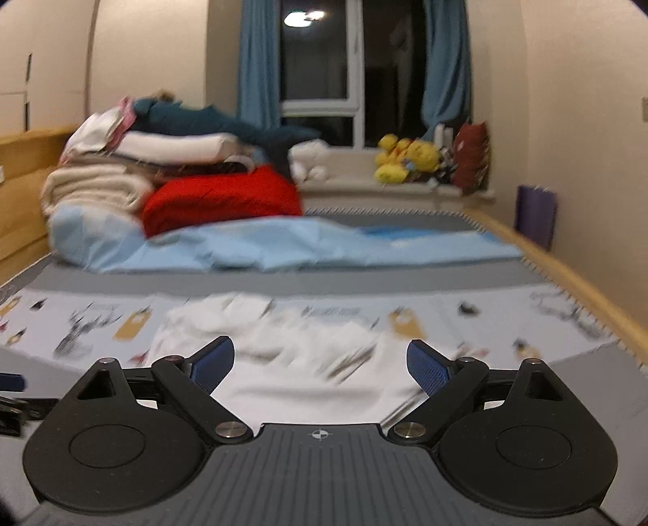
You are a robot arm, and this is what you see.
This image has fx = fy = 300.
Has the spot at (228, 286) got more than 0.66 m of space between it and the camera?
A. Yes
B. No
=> A
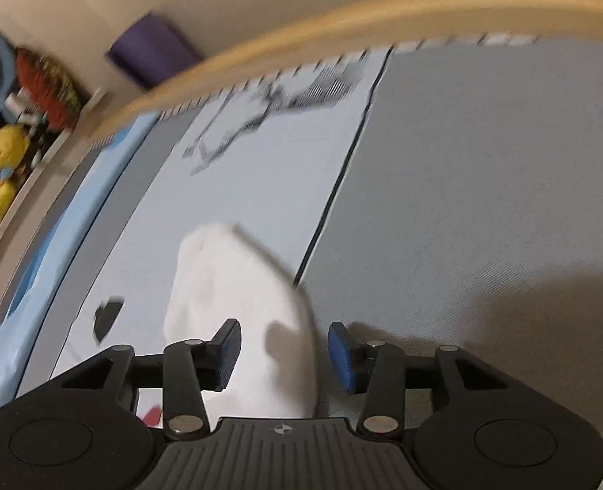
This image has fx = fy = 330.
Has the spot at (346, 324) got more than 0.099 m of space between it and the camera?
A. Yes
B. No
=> A
